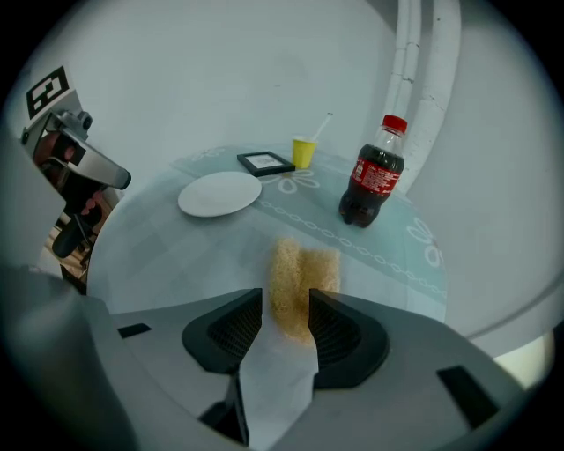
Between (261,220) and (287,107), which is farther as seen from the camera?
(287,107)

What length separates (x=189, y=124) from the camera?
448 mm

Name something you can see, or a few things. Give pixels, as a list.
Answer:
- yellow sponge (304, 273)

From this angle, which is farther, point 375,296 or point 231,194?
point 231,194

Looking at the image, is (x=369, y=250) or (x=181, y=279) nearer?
(x=181, y=279)

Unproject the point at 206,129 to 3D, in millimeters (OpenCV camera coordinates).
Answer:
(-355, -452, 491)

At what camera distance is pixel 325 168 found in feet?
1.22

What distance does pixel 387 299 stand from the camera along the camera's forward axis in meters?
0.12

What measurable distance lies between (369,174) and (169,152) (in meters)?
0.70

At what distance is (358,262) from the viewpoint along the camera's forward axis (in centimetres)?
15.1

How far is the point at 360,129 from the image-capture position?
0.62 metres

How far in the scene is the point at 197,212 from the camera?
0.18 meters

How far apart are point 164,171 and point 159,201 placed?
202 millimetres

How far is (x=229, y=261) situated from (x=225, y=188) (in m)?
0.16

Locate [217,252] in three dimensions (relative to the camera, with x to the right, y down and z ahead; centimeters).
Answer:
(-7.8, 3.2, 14.8)

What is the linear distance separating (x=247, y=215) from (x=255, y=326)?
14.9 centimetres

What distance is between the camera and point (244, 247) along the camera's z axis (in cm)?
15.6

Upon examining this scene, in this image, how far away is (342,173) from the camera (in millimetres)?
354
